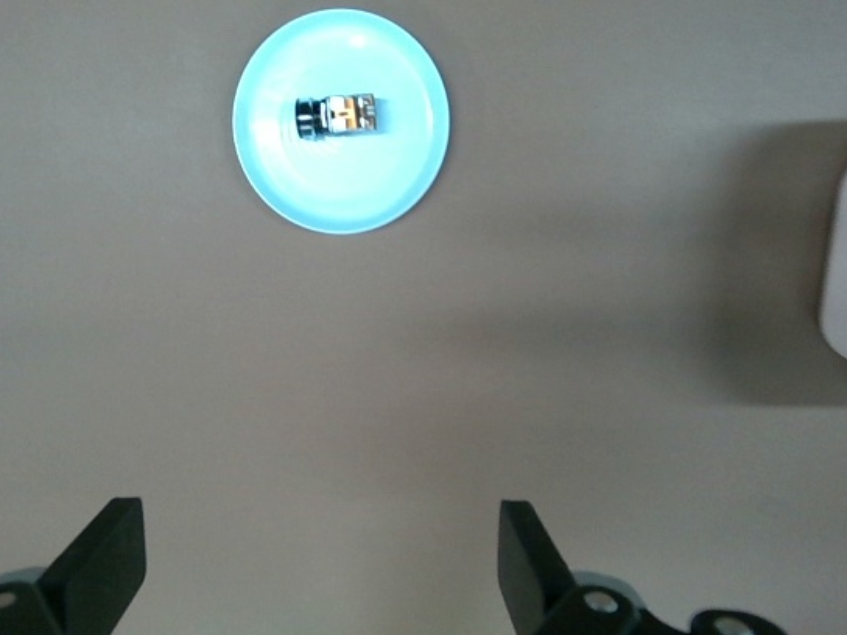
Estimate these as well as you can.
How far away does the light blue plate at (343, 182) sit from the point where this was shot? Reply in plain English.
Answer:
Along the camera's viewing axis, the light blue plate at (343, 182) is 53.9 centimeters out.
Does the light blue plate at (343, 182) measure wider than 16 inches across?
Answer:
no
